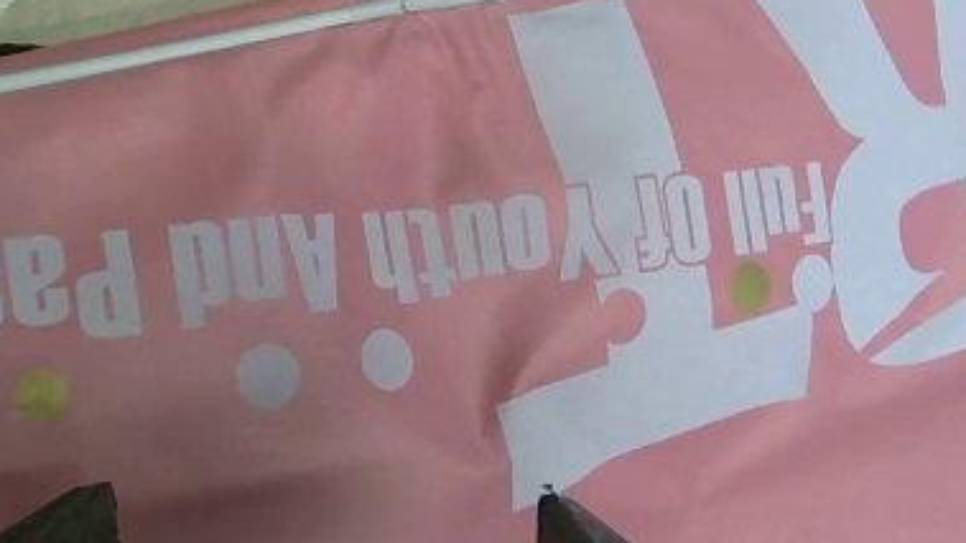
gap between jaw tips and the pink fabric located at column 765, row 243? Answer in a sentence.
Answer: The distance from the fingertips to the pink fabric located at column 765, row 243 is 140 mm.
